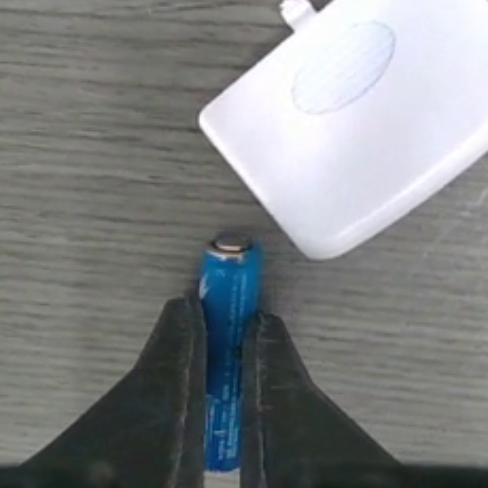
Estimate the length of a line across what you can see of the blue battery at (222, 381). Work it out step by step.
Physical span ≈ 4.2 cm
Edge pixels: (217, 472), (232, 245)
Span in the image = sqrt((232 - 217)^2 + (472 - 245)^2) = 227 px
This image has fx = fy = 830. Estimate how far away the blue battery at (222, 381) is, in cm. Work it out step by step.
Depth = focal length * physical span / span in the image = 830 * 4.2 / 227 = 15.4 cm
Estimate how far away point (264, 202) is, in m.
0.142
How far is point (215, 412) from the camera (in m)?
0.146
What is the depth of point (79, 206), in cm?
14.8
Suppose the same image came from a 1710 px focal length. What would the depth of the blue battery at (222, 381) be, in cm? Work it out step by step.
Depth = focal length * physical span / span in the image = 1710 * 4.2 / 227 = 31.6 cm
